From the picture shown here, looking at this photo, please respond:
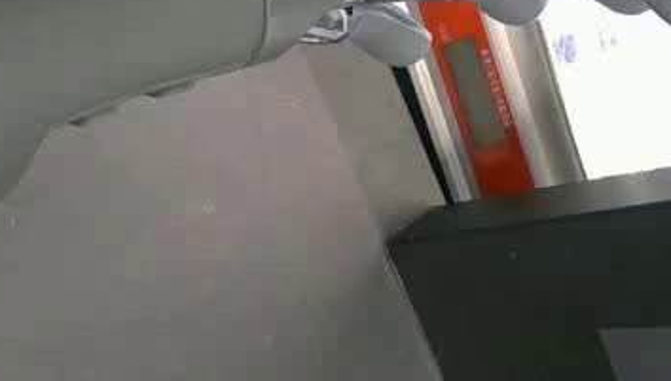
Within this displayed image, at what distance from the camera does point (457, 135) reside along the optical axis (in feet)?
1.320

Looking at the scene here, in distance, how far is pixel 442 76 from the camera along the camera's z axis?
0.401 meters

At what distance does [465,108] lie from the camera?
40.2 centimetres

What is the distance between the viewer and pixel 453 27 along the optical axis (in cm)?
39.8
